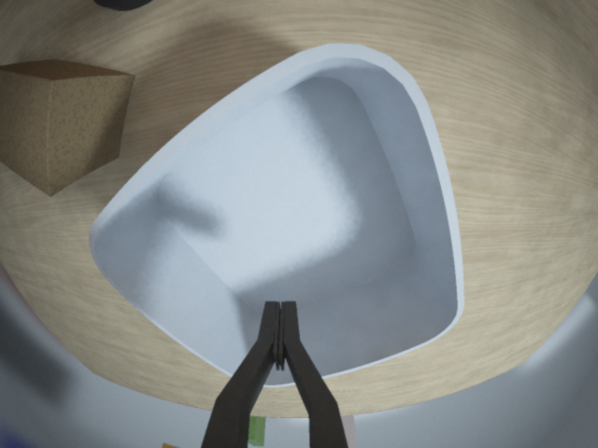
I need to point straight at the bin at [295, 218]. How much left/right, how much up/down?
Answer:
It needs 0.4 in right and 1.2 in up.
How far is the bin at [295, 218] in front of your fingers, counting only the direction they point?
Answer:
Roughly 2.6 in ahead of the tips.
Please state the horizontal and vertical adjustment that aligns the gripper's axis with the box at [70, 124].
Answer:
Jog 4.8 in left and 5.0 in up.
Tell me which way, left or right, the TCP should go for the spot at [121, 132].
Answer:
That's left.
